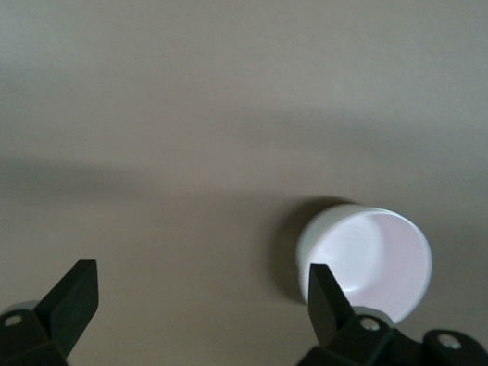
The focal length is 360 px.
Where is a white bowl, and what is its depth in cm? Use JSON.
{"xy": [376, 252], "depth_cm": 36.2}
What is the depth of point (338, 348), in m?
0.091
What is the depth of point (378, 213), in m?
0.321
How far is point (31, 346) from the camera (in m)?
0.088
